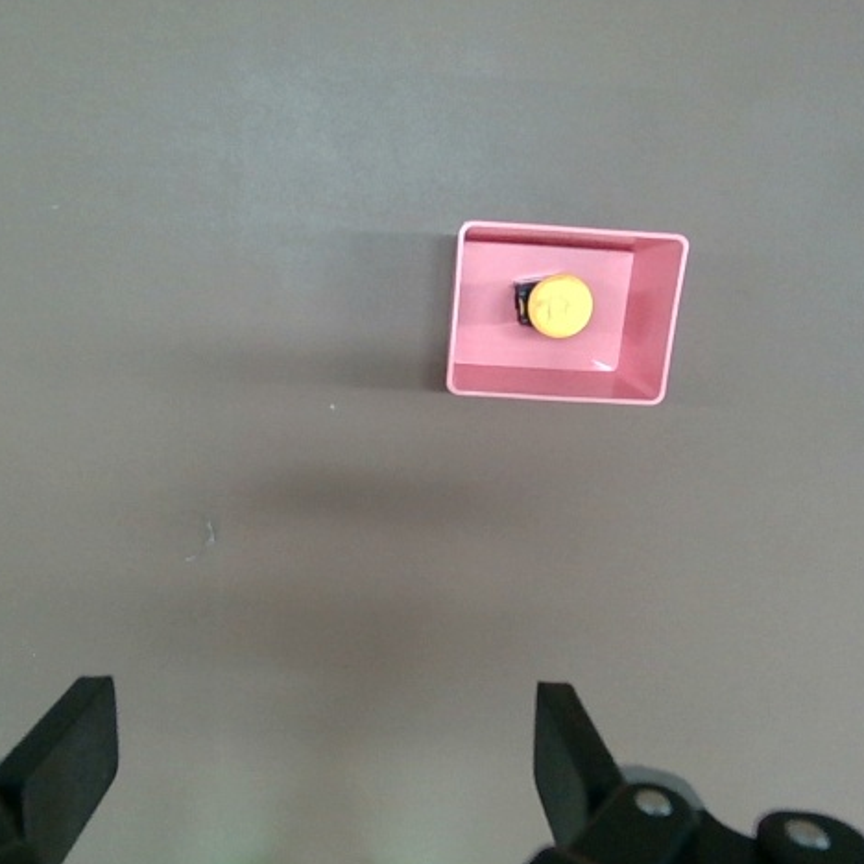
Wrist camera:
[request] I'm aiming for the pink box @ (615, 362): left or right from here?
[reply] Right
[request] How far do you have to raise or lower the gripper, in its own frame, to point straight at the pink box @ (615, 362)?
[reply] 74 millimeters up
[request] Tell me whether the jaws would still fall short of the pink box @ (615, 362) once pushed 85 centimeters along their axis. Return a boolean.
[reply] False
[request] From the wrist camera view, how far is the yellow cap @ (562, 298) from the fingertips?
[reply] 334 millimeters
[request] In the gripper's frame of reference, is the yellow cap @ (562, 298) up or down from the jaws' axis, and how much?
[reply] 114 millimeters up
